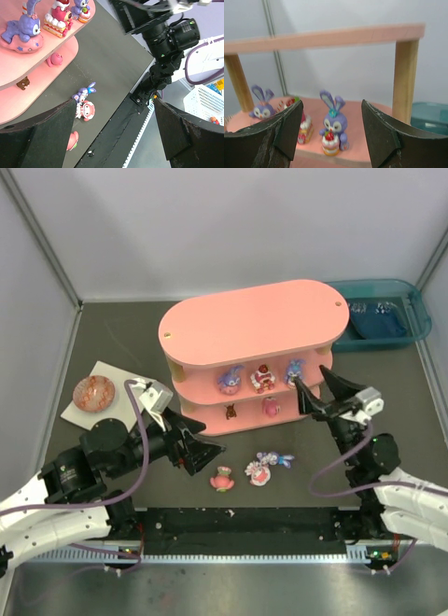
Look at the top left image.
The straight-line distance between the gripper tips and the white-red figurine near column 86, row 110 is 26.5 centimeters.
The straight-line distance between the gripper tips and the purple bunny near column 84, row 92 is 27.5 centimeters.
